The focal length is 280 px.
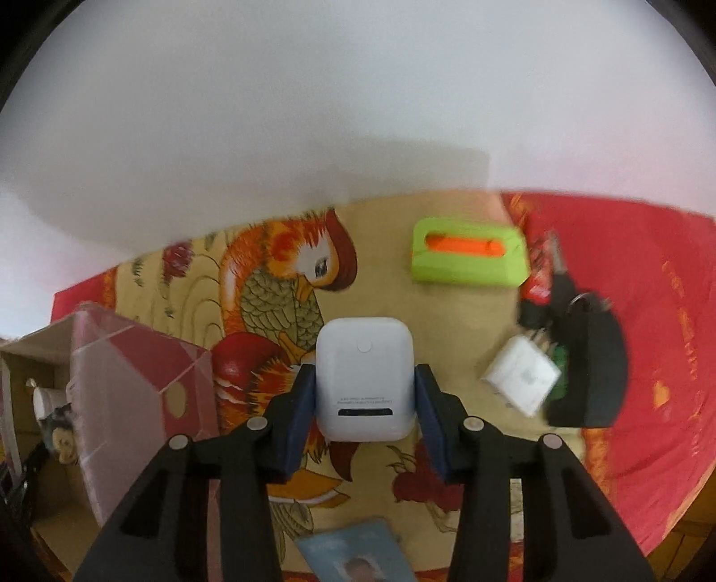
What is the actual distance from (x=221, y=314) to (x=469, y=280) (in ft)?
0.560

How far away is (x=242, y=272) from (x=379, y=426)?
0.471 ft

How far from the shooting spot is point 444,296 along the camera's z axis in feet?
0.565

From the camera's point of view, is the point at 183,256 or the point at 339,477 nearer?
the point at 339,477

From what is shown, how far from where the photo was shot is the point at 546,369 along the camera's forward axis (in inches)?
5.56

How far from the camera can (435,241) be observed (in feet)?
0.561

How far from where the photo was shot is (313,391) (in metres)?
0.114

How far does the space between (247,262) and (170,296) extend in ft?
0.254

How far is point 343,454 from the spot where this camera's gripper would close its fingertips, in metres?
0.061

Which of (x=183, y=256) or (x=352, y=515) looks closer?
(x=352, y=515)

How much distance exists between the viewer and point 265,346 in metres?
0.170

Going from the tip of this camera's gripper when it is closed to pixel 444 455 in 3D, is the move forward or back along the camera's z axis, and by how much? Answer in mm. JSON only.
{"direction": "back", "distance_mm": 60}

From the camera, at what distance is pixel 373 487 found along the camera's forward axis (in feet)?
0.455

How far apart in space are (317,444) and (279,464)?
0.092m

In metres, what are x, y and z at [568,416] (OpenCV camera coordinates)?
(0.128, 0.072, 0.122)

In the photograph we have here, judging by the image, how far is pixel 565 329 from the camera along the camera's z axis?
0.487 ft

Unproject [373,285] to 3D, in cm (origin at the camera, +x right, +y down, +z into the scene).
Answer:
(0.8, -0.9, 17.8)

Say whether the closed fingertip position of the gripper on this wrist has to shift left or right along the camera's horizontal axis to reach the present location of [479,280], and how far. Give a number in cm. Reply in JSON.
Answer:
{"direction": "right", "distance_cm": 7.5}

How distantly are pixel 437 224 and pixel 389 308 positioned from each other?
6.3cm

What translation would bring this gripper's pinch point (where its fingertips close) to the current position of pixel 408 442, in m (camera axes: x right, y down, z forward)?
(0.027, 0.049, 0.017)

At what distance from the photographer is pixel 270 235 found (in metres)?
0.196

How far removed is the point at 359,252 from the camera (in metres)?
0.186

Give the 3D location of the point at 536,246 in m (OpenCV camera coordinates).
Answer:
(0.134, -0.040, 0.176)

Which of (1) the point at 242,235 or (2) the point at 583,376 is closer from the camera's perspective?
(2) the point at 583,376

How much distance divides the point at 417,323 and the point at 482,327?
44 mm
